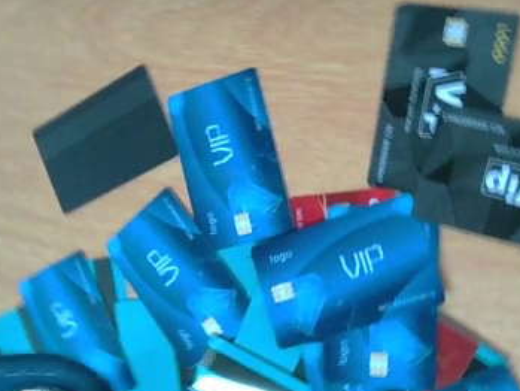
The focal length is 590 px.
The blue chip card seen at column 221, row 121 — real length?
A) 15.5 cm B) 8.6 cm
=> B)
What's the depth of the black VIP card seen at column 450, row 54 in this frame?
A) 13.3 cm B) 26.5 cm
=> B)
